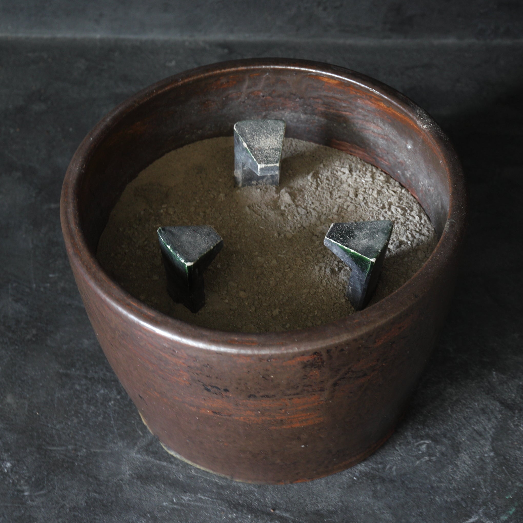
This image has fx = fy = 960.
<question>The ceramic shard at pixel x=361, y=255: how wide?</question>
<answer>Approximately 3.6 cm.</answer>
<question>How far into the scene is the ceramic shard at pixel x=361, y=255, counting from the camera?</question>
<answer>57.7 cm.</answer>
